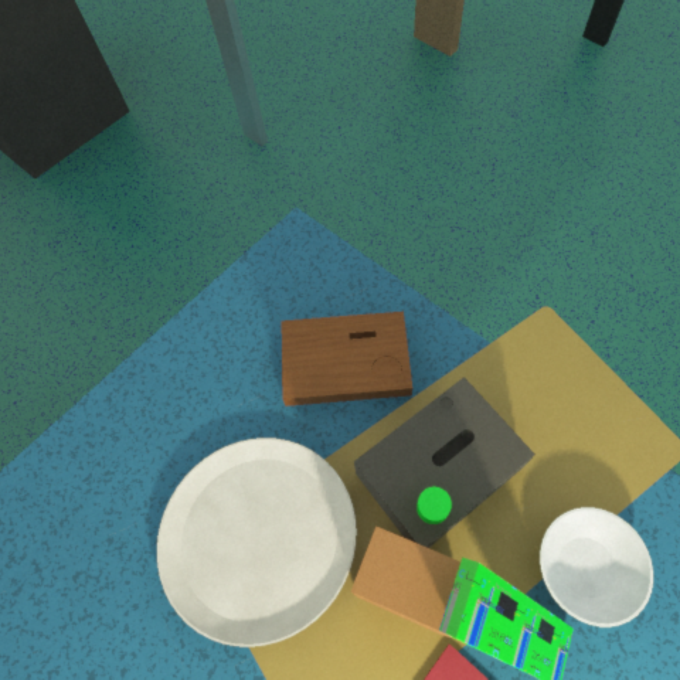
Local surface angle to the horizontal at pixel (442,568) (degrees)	0°
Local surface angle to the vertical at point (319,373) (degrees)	90°
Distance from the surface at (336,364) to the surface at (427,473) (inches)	7.9 inches
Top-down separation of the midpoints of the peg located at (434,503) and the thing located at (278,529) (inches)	8.4 inches
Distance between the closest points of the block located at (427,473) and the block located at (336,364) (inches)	1.6 inches
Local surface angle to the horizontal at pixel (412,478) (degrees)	0°
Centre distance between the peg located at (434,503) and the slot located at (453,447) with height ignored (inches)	3.0 inches
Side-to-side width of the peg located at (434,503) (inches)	1.5 inches
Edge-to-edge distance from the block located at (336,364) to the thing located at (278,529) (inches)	2.0 inches
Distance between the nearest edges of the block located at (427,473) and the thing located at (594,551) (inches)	2.8 inches
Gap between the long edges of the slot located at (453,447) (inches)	0.7 inches
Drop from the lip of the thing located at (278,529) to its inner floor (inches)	0.6 inches
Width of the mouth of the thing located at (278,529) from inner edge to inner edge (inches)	9.3 inches
